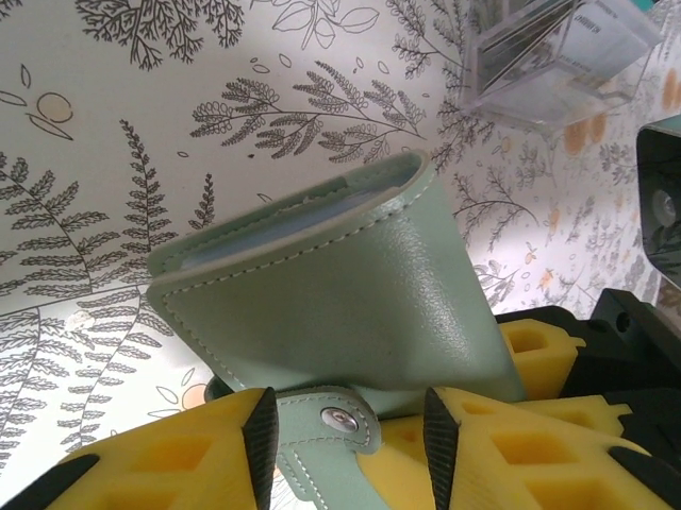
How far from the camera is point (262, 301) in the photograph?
84 millimetres

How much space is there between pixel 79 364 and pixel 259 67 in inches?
4.26

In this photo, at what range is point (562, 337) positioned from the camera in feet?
0.406

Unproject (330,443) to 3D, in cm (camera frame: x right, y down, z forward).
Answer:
(-0.4, 4.9, 10.8)

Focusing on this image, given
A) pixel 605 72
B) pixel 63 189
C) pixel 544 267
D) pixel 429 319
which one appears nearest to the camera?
pixel 429 319

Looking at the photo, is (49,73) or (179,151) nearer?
(49,73)

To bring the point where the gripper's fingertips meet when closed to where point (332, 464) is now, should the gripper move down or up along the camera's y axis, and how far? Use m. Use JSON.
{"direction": "down", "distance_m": 0.023}

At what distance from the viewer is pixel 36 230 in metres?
0.107

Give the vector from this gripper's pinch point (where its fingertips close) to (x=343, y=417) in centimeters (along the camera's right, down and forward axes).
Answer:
(-0.2, 0.4, 0.5)

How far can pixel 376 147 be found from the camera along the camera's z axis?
0.178m

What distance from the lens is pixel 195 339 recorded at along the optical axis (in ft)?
0.299

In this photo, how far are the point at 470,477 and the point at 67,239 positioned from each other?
113 millimetres

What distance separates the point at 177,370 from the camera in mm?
140

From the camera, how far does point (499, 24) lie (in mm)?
192

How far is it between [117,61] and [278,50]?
0.169 feet

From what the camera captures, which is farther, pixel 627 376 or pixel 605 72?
pixel 605 72

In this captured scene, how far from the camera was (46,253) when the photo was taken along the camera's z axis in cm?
10.9

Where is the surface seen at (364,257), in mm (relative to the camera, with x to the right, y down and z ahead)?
(4, 0, 79)

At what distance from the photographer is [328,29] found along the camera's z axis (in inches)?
5.95

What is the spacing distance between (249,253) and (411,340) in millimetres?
40

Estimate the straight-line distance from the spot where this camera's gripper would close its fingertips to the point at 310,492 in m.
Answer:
0.051

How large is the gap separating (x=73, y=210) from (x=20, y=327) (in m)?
0.034

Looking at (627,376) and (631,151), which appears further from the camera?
(631,151)

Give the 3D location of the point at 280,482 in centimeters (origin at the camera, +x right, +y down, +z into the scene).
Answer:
(-2.8, 10.0, 18.0)

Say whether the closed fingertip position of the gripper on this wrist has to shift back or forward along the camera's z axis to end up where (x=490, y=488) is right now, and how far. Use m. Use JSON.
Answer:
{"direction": "back", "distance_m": 0.037}

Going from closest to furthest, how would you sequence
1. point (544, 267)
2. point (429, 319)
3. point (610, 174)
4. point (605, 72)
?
point (429, 319) < point (605, 72) < point (544, 267) < point (610, 174)
